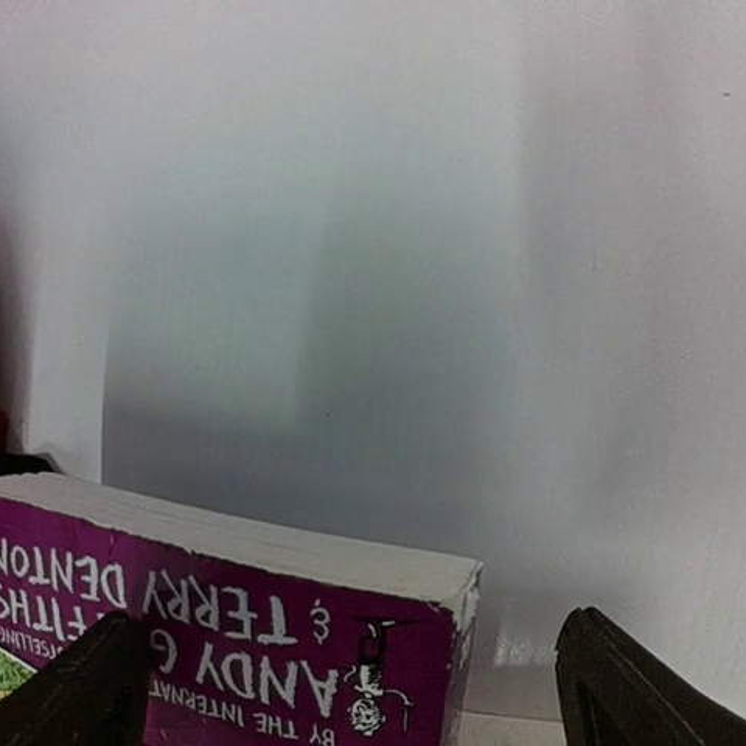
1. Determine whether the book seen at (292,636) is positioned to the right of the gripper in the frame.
No.
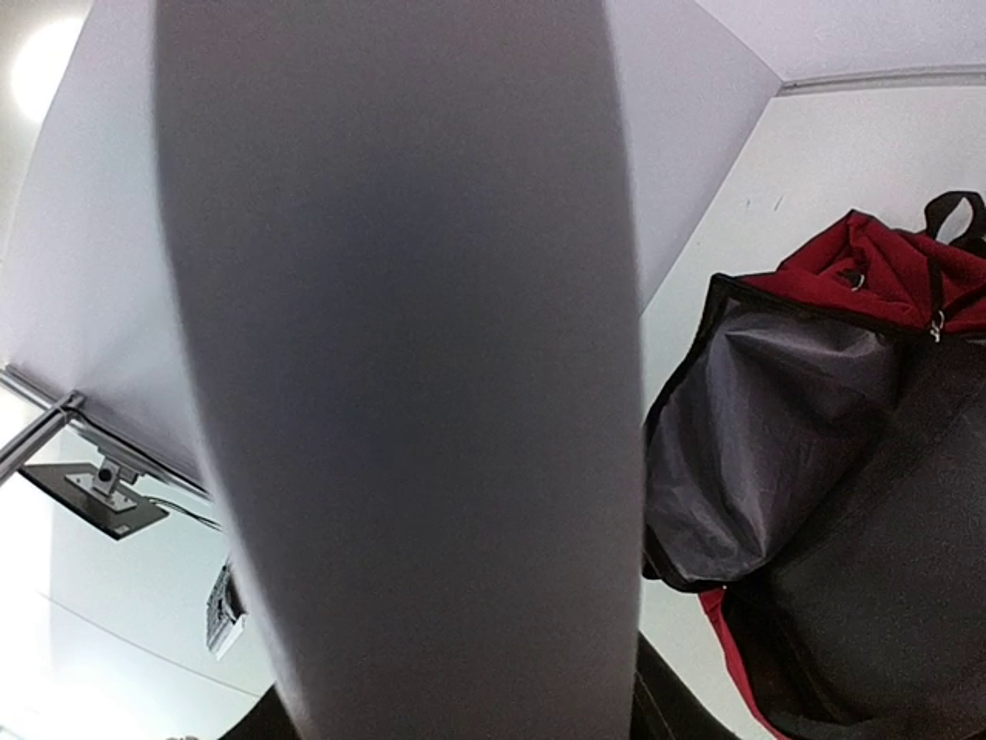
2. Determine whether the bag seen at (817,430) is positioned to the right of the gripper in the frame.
Yes.
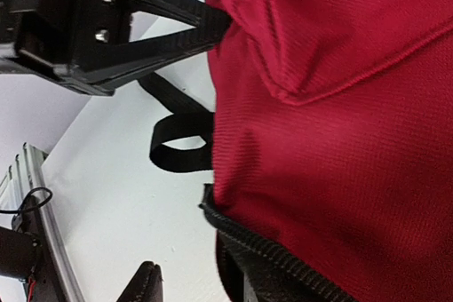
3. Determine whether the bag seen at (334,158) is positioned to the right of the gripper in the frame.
Yes.
